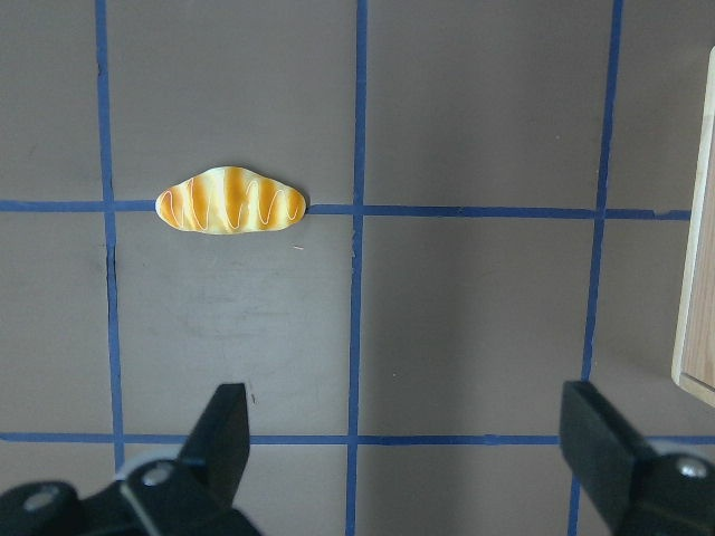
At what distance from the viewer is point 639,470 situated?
104 mm

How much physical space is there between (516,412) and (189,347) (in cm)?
33.3

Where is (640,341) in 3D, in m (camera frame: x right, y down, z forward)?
(0.273, 0.075, 0.521)

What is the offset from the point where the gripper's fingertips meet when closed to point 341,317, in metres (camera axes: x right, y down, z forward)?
(-0.036, 0.012, 0.350)

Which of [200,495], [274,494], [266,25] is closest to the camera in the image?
[200,495]

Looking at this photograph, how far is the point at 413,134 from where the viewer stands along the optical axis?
1.591 ft

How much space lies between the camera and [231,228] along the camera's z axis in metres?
0.470

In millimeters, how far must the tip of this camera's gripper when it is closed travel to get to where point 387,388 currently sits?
372

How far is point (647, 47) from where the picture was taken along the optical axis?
0.480 meters

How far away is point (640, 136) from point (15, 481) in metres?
0.704

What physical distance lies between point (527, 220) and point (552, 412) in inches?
7.78

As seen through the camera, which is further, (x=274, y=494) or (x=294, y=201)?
(x=274, y=494)

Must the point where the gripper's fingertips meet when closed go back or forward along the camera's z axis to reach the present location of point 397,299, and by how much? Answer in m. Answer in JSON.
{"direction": "forward", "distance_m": 0.349}

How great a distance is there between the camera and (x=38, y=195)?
0.484m

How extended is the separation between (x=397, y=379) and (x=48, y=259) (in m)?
0.353

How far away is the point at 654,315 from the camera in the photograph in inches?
20.36

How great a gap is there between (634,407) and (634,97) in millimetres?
305

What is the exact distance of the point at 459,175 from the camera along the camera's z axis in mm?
492

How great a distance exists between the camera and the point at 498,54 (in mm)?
477

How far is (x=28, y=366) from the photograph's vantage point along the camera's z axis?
50.9cm

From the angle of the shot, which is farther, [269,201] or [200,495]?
[269,201]

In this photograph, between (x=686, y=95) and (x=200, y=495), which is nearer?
(x=200, y=495)

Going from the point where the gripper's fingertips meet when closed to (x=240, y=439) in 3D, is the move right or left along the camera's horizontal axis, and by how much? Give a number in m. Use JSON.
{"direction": "left", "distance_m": 0.044}

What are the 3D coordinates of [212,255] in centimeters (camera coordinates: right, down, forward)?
(-14.6, -1.0, 49.7)

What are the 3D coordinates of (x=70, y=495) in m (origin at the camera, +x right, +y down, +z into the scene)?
(-0.053, 0.041, 0.094)

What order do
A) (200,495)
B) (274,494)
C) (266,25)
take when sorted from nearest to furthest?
(200,495) < (266,25) < (274,494)

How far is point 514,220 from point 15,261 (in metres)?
0.476
